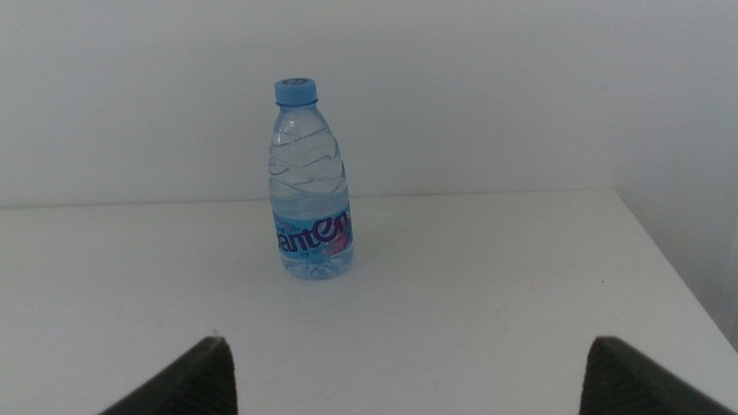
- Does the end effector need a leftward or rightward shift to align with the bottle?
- It's left for the bottle.
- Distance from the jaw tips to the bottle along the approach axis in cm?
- 34.2 cm more.
